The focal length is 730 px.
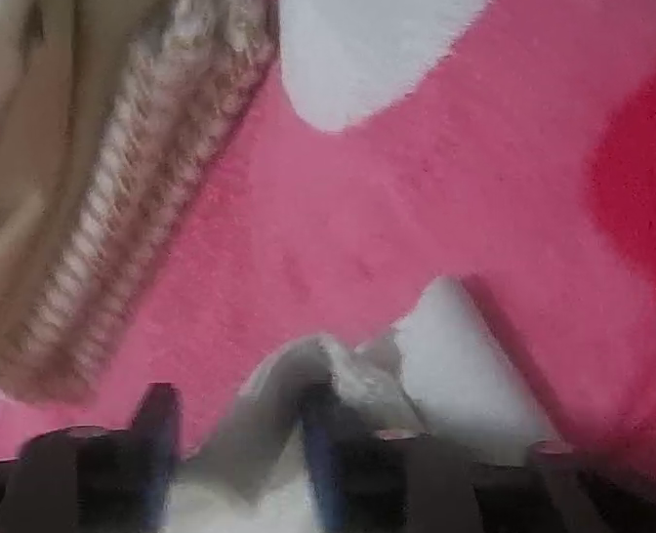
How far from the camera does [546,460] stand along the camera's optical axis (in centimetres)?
9.0

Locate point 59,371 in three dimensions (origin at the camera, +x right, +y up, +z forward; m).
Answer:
(-0.131, -0.053, 0.338)

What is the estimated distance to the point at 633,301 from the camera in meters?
0.118

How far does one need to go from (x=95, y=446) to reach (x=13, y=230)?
0.201 metres

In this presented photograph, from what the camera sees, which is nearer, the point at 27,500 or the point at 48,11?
the point at 27,500

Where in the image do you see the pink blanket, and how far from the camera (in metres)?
[494, 182], 0.147 metres

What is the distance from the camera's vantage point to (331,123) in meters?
0.200

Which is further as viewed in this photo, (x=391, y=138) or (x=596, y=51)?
(x=391, y=138)

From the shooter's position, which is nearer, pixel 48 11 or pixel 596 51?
pixel 596 51

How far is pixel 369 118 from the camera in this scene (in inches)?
7.29

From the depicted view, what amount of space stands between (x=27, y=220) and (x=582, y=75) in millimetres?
211

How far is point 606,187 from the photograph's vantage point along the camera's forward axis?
0.128 meters

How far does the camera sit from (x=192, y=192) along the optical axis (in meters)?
0.273

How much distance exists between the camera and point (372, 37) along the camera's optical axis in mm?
190

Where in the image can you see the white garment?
(332, 367)

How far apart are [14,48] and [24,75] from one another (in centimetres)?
1.2

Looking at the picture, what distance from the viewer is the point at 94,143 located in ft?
0.843

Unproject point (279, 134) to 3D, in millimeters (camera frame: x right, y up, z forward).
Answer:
(-15, 41, 226)

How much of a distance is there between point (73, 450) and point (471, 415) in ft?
0.217
